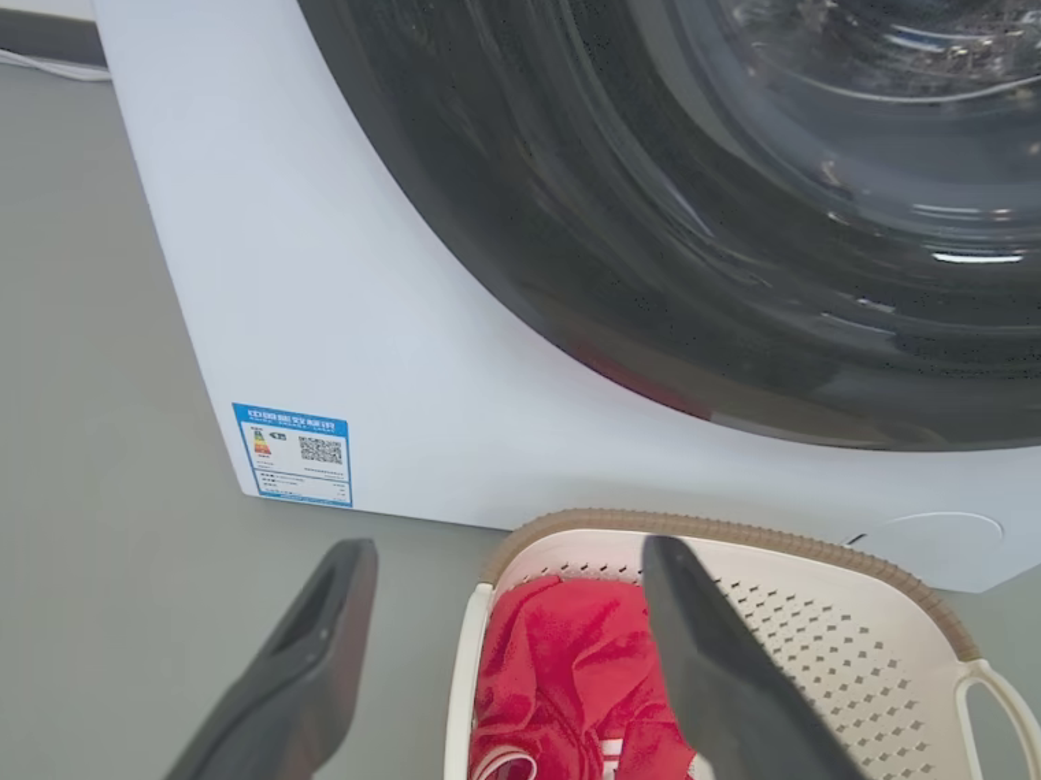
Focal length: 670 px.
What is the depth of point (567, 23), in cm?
21.0
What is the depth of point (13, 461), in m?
0.512
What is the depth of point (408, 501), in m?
0.502
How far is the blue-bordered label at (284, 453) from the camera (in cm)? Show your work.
Real size ≈ 7.3 cm
Edges: (244, 449), (349, 462)
Size in pixels = sqrt((349 - 244)^2 + (462 - 449)^2) = 106 px
Depth = focal length * real size / size in pixels = 670 * 7.3 / 106 = 46.1 cm
